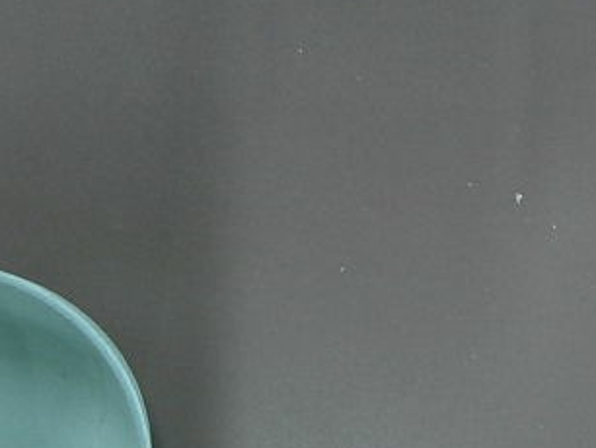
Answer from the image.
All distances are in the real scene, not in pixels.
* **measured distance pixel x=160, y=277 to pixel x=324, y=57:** 4.1 inches
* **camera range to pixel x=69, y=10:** 13.6 inches
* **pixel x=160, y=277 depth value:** 13.7 inches
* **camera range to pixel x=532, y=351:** 13.4 inches
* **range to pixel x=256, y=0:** 13.5 inches
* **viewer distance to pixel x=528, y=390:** 13.4 inches
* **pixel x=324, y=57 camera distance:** 13.4 inches
